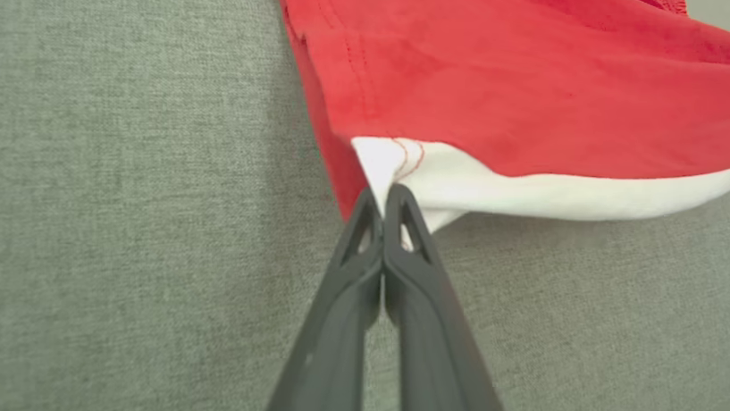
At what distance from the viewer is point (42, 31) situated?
0.419ft

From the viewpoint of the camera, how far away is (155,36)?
0.14 m

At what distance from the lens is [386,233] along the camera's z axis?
0.09 metres

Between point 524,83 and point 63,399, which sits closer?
point 63,399

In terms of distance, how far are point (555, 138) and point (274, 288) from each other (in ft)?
0.39

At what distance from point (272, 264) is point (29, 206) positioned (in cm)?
6.4

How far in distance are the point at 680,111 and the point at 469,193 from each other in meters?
0.16

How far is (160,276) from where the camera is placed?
12.1 cm

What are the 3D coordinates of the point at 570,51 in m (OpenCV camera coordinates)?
(0.106, -0.079, 0.216)

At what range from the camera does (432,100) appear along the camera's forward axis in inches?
6.21

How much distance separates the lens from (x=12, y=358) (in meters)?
0.10

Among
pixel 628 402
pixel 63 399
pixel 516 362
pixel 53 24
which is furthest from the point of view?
pixel 628 402

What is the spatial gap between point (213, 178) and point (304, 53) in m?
0.06

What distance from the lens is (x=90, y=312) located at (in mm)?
113

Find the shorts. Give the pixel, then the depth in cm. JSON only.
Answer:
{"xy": [521, 67], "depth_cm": 19.5}

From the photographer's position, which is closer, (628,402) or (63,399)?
(63,399)

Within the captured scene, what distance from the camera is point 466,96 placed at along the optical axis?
16.7 centimetres

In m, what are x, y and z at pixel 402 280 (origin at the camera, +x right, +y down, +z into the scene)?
(0.006, 0.013, 0.077)
